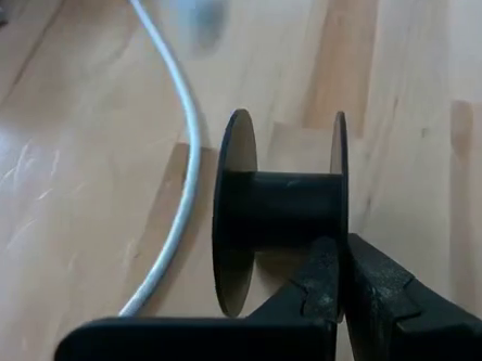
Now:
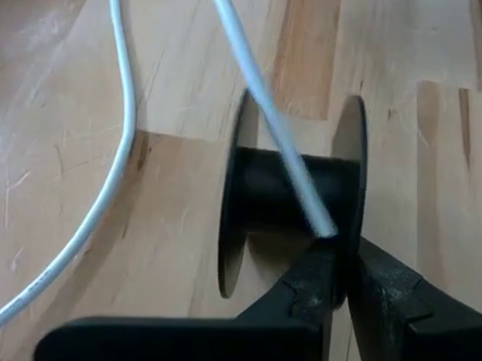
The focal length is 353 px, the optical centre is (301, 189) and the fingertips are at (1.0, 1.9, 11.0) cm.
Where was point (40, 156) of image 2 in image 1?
[96, 166]
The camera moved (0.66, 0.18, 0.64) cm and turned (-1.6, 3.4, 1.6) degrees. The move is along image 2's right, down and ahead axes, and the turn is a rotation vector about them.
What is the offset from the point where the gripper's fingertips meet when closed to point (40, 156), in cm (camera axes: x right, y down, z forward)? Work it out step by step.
Same point in image 1: (96, 166)
Lens distortion: small
Without the rotation = (96, 166) rotated by (1.6, -3.4, -1.6) degrees = (66, 161)
Disparity in x = 66 - 40 = 26 px
Pixels from centre = 66 - 301 = -235 px
Depth = (focal length * move right - pixels from centre * move ahead) / disparity = (353 * 0.66 - (-235) * 0.64) / 26 = (232.98 - (-150.4)) / 26 = 383.38 / 26 = 14.7 cm
Right of the camera = (x - centre x) * depth / focal length = (40 - 301) * 14.7 / 353 = -10.9 cm
Down from the camera = (y - centre y) * depth / focal length = (156 - 189) * 14.7 / 353 = -1.4 cm
From the fingertips = (right, down, depth) - fingertips = (-10.9, -1.4, 14.7) - (1.0, 1.9, 11.0) = (-11.9, -3.3, 3.7) cm
Would closing now pinch that exact spot? no
